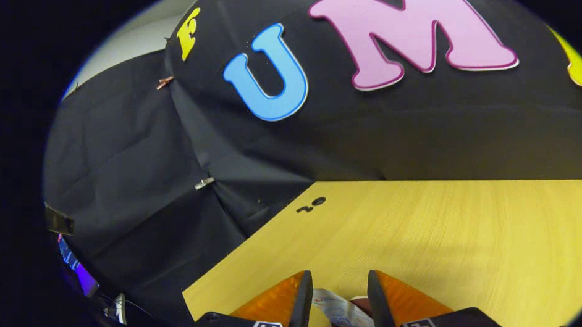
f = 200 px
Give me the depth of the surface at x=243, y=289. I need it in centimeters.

42.3

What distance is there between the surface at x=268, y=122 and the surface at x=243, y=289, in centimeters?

61.4

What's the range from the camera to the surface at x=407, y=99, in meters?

0.374

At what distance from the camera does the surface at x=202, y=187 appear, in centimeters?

94.5

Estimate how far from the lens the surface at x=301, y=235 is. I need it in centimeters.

54.6

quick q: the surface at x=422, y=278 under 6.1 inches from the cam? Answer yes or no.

no

